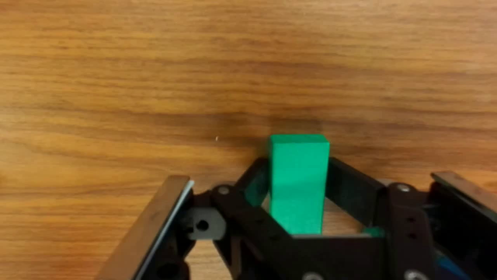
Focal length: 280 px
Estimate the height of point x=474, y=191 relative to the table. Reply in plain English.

Relative to the table, the height of point x=474, y=191 is 0.052 m.

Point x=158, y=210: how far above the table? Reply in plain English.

Measured up from the table, point x=158, y=210 is at 0.059 m.

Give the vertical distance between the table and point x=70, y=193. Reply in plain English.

Relative to the table, the height of point x=70, y=193 is 0.000 m.

